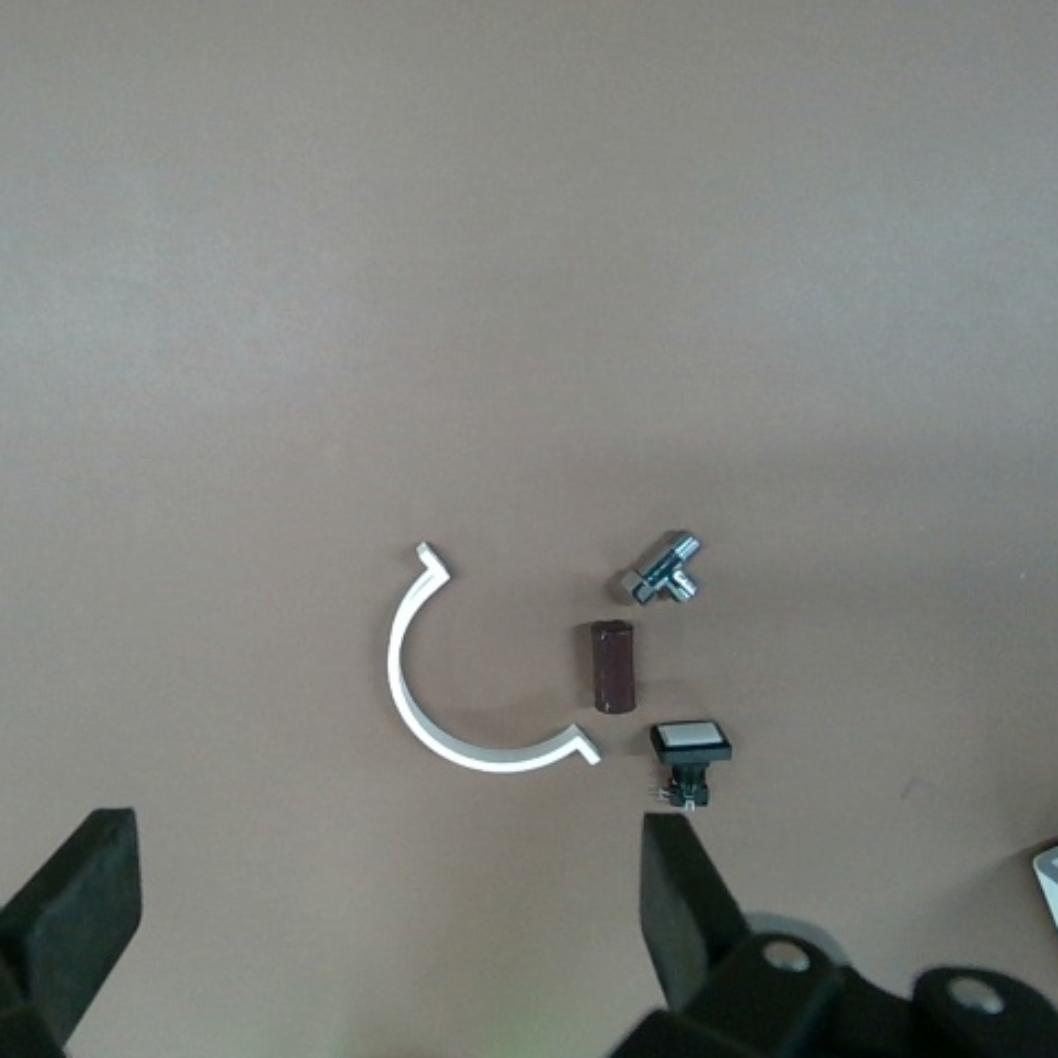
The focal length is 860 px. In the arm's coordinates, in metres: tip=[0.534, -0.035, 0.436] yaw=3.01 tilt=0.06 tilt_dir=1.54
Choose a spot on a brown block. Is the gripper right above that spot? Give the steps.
Brown block: at (618, 664)
Spot straight below the gripper: (425, 535)
Gap right in the picture ≈ 0.131 m
Gap up in the picture ≈ -0.091 m
Picture right, in the arm's axes = (cos(yaw), sin(yaw)) = (cos(3.01), sin(3.01)) = (-0.991, 0.131)
Picture up, in the arm's axes = (-sin(yaw), cos(yaw)) = (-0.131, -0.991)
Move = gap right · picture right + gap up · picture up = 0.131 · (-0.991, 0.131) + (-0.091) · (-0.131, -0.991) = (-0.118, 0.107) m
Target = tip + move = (0.534, -0.035) + (-0.118, 0.107) = (0.416, 0.072) m
Distance to move = √((-0.118)² + 0.107²) = 0.159 m
Lined up (within 0.02 m)? 0.159 ≥ 0.02, so no
